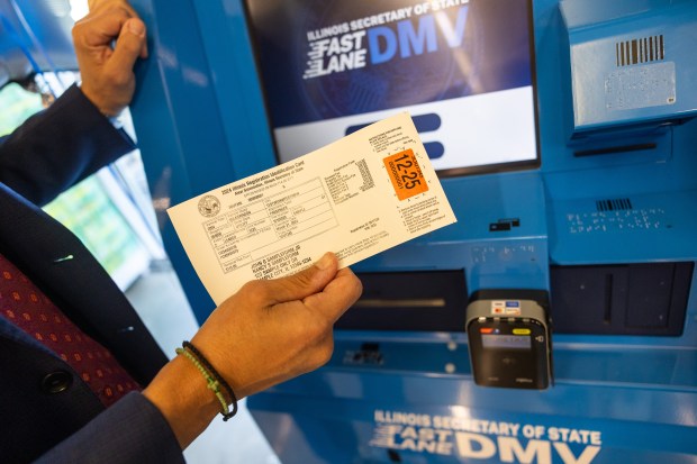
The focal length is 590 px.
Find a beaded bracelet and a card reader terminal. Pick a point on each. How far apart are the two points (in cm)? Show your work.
Beaded bracelet: pixel (210, 378), depth ≈ 43.5 cm
Card reader terminal: pixel (509, 342), depth ≈ 56.0 cm
Difference in the image plane ≈ 25.4 cm
Depth difference = 56.0 − 43.5 = 12.5 cm
Distance = √(difference in the image plane² + depth difference²) = √(25.4² + 12.5²) = 28.3 cm
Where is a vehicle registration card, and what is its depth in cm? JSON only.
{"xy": [316, 209], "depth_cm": 50.3}
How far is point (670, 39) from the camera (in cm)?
47.7
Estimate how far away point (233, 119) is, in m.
0.663
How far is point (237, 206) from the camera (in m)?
0.498
